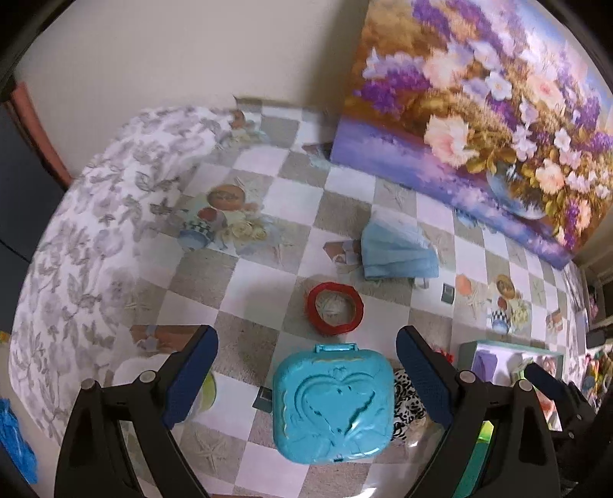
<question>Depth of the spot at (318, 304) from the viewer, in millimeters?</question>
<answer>241</answer>
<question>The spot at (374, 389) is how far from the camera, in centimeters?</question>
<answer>13.2</answer>
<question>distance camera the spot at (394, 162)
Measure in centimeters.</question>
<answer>29.2</answer>
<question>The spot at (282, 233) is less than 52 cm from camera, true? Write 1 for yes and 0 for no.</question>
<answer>1</answer>
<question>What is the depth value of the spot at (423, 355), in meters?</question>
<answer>0.085</answer>
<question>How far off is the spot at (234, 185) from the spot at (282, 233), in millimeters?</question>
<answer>99</answer>
